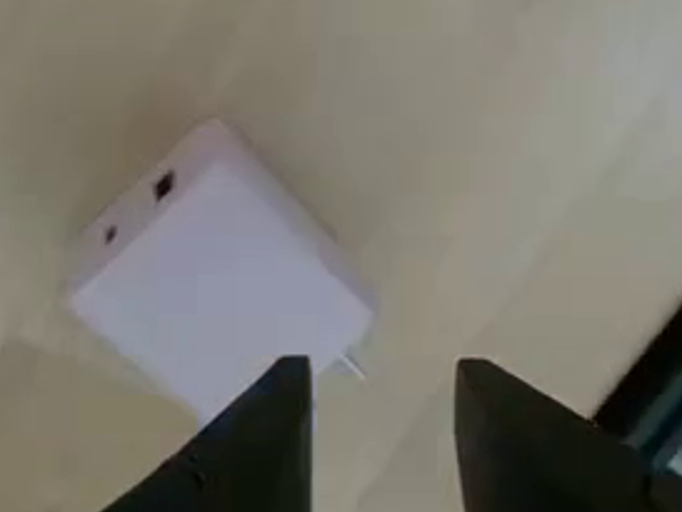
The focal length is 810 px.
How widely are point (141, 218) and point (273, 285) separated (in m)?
0.026

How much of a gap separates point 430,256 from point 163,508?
0.121 m

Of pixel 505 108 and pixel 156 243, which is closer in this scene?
pixel 156 243

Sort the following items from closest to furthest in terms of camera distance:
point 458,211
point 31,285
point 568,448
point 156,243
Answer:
point 568,448
point 156,243
point 31,285
point 458,211

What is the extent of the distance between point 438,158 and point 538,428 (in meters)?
0.095

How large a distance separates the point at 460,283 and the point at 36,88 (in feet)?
0.324

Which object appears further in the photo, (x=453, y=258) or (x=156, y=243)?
(x=453, y=258)

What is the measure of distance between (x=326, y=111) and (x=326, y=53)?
1.1 centimetres

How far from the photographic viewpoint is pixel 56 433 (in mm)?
168

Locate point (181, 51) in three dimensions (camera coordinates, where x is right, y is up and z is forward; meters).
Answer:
(-0.029, 0.037, 0.146)

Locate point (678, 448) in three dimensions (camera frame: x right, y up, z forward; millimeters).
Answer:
(89, -51, 220)

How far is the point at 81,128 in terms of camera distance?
146 mm

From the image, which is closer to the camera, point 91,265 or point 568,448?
point 568,448

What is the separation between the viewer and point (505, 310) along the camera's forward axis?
0.191 m

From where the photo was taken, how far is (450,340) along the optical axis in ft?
0.622

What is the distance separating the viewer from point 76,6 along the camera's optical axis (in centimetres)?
13.7

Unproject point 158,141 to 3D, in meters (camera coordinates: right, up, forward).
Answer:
(-0.035, 0.022, 0.151)

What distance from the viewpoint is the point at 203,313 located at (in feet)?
0.450

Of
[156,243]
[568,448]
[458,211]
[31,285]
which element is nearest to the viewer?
[568,448]

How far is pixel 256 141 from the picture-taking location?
6.17 inches

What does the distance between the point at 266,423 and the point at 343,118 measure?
0.090 m

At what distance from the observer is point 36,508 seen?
17.4 cm

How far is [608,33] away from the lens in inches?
6.73
